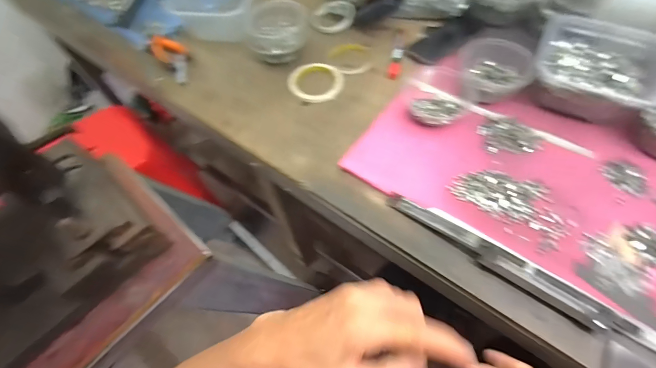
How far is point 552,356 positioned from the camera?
0.360m

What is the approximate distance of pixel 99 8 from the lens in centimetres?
74.2

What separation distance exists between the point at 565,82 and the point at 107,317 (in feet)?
2.468

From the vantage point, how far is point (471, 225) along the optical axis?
1.394 feet

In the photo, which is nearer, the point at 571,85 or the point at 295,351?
the point at 295,351

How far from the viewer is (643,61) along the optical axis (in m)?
0.489

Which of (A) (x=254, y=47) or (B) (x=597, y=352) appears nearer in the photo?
(B) (x=597, y=352)

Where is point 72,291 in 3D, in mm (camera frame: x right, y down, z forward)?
(-322, 135, 388)

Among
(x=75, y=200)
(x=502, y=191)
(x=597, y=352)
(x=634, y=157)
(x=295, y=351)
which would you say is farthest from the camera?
(x=634, y=157)

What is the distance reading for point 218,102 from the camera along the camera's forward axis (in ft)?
1.849

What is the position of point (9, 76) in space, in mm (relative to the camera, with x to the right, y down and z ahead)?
(-985, -332, 952)

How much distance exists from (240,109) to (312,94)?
13.5cm

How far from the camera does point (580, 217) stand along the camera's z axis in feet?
1.373

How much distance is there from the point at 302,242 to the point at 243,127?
58.5cm

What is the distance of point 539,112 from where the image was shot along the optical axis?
22.13 inches

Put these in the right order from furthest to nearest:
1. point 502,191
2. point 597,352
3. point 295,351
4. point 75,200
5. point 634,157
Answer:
1. point 634,157
2. point 502,191
3. point 75,200
4. point 597,352
5. point 295,351

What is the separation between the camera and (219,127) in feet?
1.735

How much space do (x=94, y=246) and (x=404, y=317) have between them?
0.390 metres

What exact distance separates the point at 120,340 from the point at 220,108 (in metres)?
0.389

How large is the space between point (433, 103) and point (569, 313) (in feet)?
1.137

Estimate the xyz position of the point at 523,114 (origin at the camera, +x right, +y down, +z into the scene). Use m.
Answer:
(0.367, -0.131, 0.578)

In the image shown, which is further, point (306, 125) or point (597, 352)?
point (306, 125)

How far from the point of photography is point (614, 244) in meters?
0.399
